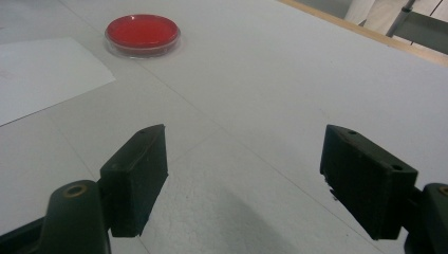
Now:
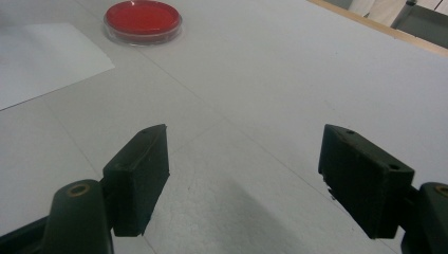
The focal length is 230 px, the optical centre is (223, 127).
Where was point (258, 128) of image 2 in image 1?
[254, 137]
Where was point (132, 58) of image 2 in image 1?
[132, 71]
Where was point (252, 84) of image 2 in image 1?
[248, 94]
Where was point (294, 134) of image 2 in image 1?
[289, 143]
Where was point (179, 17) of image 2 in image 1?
[177, 30]
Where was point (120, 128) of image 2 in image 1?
[121, 139]
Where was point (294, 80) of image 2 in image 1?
[289, 90]
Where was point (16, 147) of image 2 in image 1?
[20, 159]
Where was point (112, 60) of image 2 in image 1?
[113, 73]
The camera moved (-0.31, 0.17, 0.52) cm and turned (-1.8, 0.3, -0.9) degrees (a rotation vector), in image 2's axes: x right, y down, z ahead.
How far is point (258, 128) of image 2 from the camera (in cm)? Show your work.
Match in image 1: (254, 137)
Lens distortion: small
Corrected for the turn = (254, 137) rotated by (1.8, -0.3, 0.9) degrees = (253, 130)
Parallax in x = 253 - 258 = -5 px, too small to triangulate
Depth ≈ 17.4 cm
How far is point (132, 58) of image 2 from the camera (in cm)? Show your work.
Match in image 1: (132, 71)
Lens distortion: small
Corrected for the turn = (132, 71) rotated by (1.8, -0.3, 0.9) degrees = (131, 62)
Parallax in y = 62 - 58 = 4 px, too small to triangulate
Depth ≈ 21.4 cm
